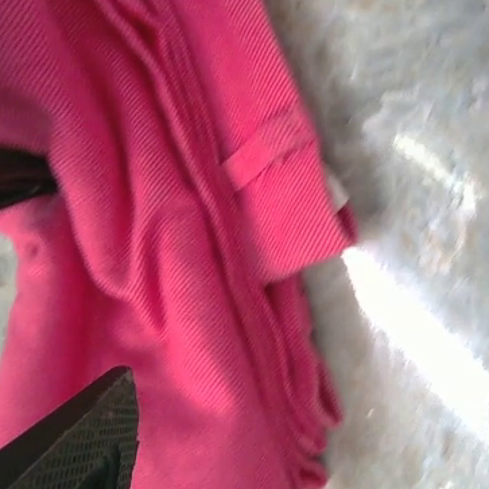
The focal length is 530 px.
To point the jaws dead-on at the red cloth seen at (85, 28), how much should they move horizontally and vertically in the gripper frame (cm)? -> left: 6.8 centimeters, up: 5.0 centimeters
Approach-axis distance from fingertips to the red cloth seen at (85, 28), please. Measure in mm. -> 95 millimeters
